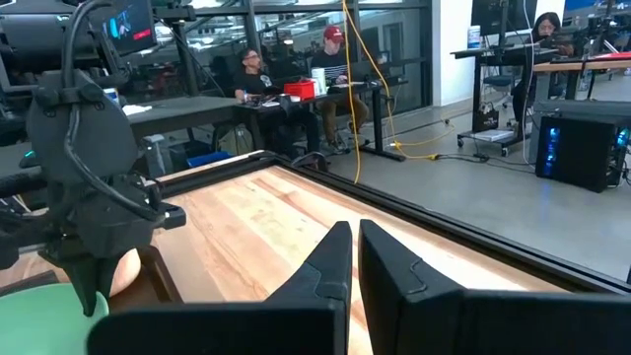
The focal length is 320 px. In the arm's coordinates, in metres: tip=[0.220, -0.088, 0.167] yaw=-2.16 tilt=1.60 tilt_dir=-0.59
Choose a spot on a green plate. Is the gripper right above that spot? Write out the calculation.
Green plate: at (44, 323)
Where the gripper would land: below the picture
Error right in the picture ≈ -0.330 m
Error up in the picture ≈ 0.166 m
Picture right, in the arm's axes = (cos(yaw), sin(yaw)) = (cos(-2.16), sin(-2.16)) = (-0.556, -0.831)
Picture up, in the arm's axes = (-sin(yaw), cos(yaw)) = (0.831, -0.556)
Move = error right × picture right + error up × picture up = -0.330 × (-0.556, -0.831) + 0.166 × (0.831, -0.556) = (0.321, 0.182) m
New position = tip + move = (0.220, -0.088) + (0.321, 0.182) = (0.541, 0.094) m
Length of the move = √(0.321² + 0.182²) = 0.369 m
Lined up (within 0.02 m)? 0.369 ≥ 0.02, so no
